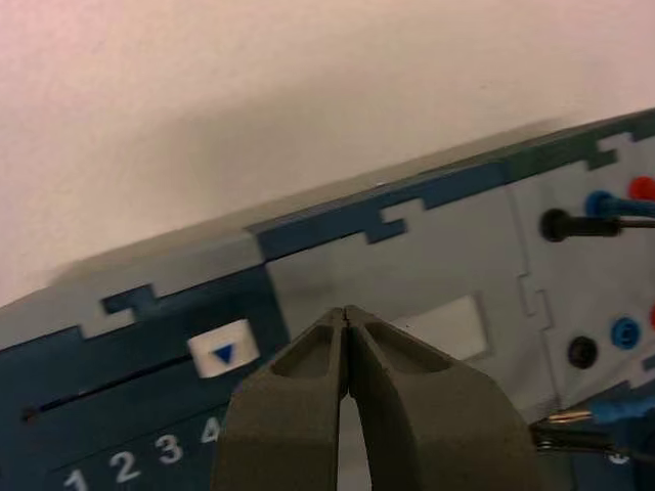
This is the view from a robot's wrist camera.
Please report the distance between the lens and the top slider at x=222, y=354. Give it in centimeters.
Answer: 13.8 cm
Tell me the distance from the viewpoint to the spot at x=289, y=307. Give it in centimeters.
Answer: 15.3 cm
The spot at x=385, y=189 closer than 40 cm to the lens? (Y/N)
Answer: Y
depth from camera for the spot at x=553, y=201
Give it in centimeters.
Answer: 17.9 cm
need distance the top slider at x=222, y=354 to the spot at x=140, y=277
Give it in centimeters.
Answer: 3.6 cm
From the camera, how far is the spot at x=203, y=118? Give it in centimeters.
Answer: 22.4 cm
